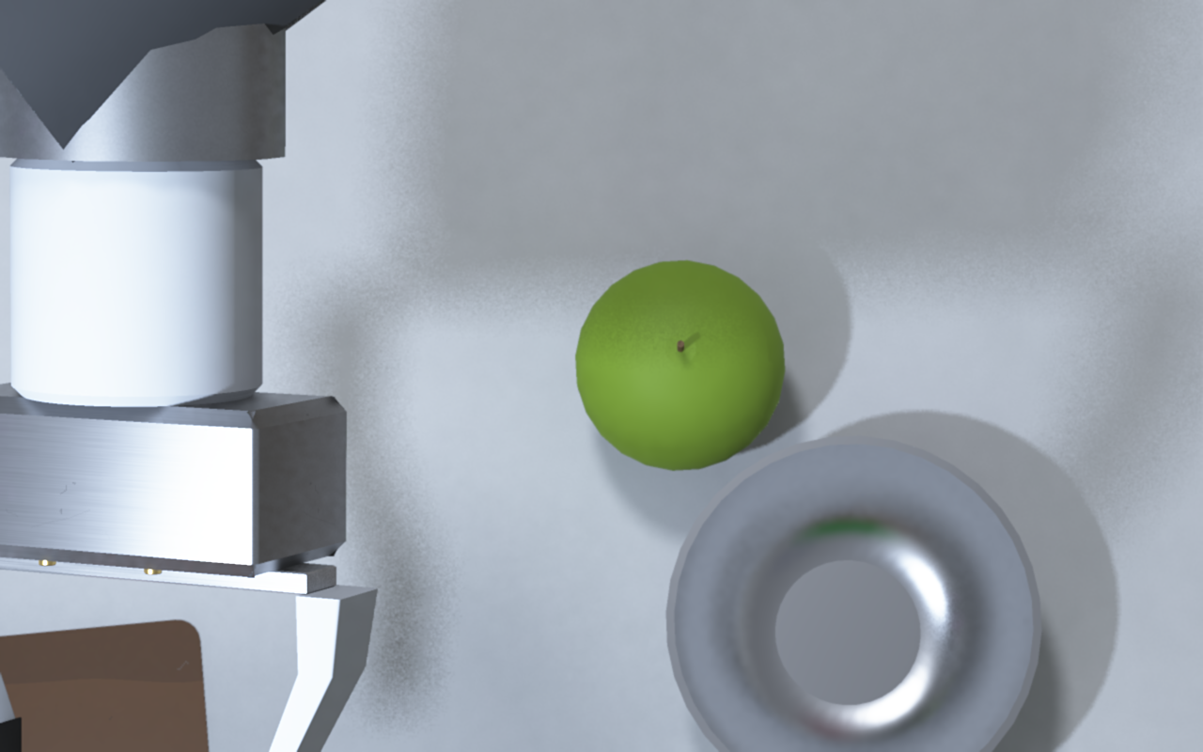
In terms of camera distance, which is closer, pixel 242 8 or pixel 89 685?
pixel 242 8

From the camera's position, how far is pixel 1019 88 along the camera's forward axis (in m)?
1.412

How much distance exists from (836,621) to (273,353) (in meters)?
0.235

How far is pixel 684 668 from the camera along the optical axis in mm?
1337

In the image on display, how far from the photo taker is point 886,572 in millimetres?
1379

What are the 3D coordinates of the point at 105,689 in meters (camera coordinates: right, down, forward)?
(-0.184, 0.116, 1.379)

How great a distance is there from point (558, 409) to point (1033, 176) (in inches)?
7.89

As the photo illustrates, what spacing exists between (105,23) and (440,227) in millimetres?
435

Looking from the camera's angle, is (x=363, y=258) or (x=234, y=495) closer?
(x=234, y=495)

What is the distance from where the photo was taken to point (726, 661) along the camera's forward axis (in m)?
1.365

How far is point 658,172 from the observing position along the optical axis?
1.409m

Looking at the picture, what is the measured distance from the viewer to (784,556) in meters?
1.379

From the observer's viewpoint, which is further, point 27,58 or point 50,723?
point 50,723

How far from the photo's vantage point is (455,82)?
141.6 centimetres

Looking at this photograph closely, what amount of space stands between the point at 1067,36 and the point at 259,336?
19.03 inches

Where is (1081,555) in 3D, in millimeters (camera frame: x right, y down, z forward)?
(179, 67, 1383)

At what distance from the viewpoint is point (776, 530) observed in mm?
1373
